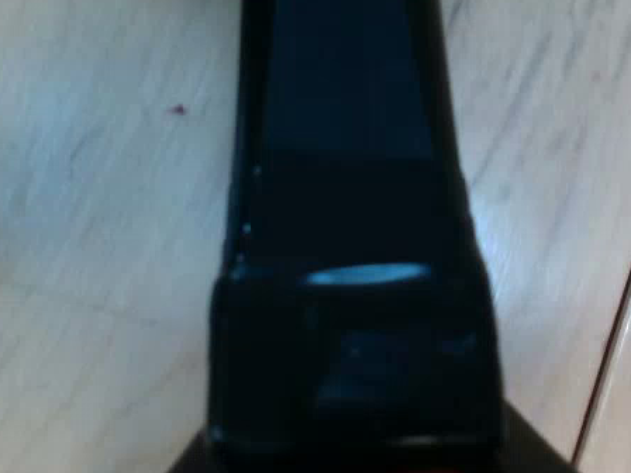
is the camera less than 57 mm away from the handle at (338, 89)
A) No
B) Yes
A) No
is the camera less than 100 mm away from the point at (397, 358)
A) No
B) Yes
B) Yes
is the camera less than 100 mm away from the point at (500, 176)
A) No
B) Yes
A) No
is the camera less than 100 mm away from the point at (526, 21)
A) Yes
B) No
B) No
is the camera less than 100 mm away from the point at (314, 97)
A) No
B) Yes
B) Yes
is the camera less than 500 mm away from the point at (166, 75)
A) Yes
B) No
A) Yes
